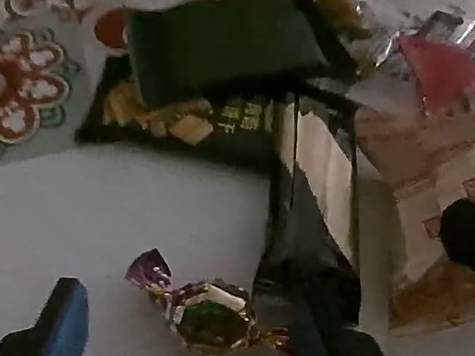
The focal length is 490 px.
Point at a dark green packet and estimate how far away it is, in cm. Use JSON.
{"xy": [230, 132], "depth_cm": 18.2}
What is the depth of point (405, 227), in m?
0.146
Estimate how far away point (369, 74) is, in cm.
20.8
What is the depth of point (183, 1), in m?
0.255
